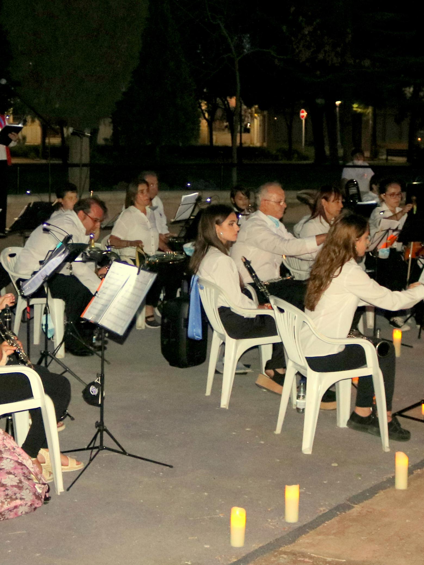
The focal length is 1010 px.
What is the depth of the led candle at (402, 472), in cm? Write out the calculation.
Edges: (401, 451), (401, 489)
True span ≈ 21.0 cm
Span in the image = 489 − 451 = 38 px
Depth = focal length × true span / span in the image = 1010 × 21.0 / 38 = 558.2 cm
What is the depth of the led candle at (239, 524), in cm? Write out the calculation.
Edges: (238, 506), (236, 546)
True span ≈ 18.7 cm
Span in the image = √((238 − 236)² + (546 − 506)²) = 40 px
Depth = focal length × true span / span in the image = 1010 × 18.7 / 40 = 472.2 cm
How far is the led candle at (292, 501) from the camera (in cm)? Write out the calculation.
Edges: (292, 484), (292, 522)
True span ≈ 18.9 cm
Span in the image = 522 − 484 = 38 px
Depth = focal length × true span / span in the image = 1010 × 18.9 / 38 = 502.3 cm
